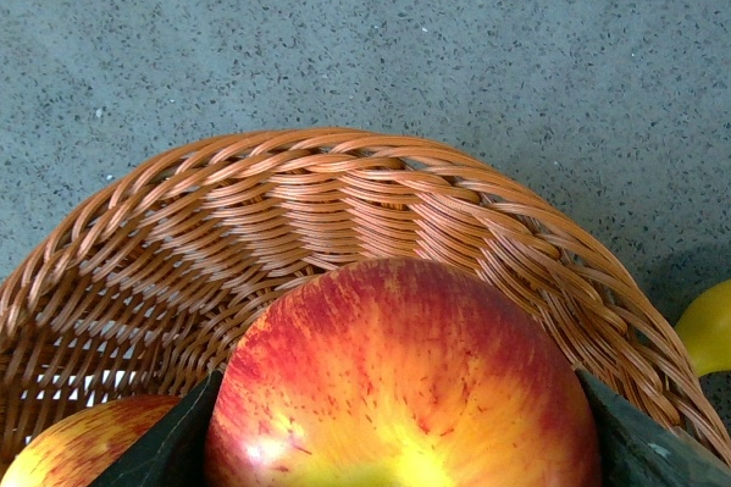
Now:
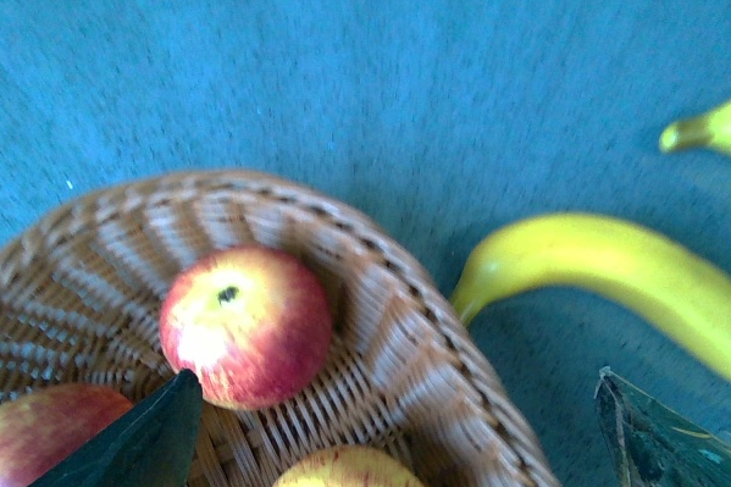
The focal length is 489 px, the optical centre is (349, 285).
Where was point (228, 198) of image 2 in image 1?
[394, 180]
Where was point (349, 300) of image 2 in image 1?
hidden
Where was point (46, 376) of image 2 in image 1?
[127, 356]
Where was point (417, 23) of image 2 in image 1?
out of view
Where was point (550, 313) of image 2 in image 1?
out of view
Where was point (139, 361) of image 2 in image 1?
hidden
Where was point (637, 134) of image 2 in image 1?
out of view
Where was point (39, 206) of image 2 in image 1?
[135, 121]
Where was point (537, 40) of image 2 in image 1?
out of view
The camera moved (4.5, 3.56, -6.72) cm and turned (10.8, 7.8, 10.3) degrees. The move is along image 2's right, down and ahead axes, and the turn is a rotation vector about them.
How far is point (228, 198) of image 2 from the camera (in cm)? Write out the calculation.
In image 1: (394, 180)
Lens distortion: small
Corrected for the turn = (394, 180) rotated by (-10.8, -7.8, -10.3) degrees = (316, 273)
Disparity in x = 316 - 228 = 88 px
Pixels from centre = 316 - 349 = -33 px
Depth = (focal length * move right - pixels from centre * move ahead) / disparity = (489 * 4.5 - (-33) * (-6.72)) / 88 = (2200.5 - 221.76) / 88 = 1978.74 / 88 = 22.5 cm
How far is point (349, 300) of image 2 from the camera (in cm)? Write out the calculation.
In image 1: hidden, so can't triangulate
Depth ~ 23.5 cm
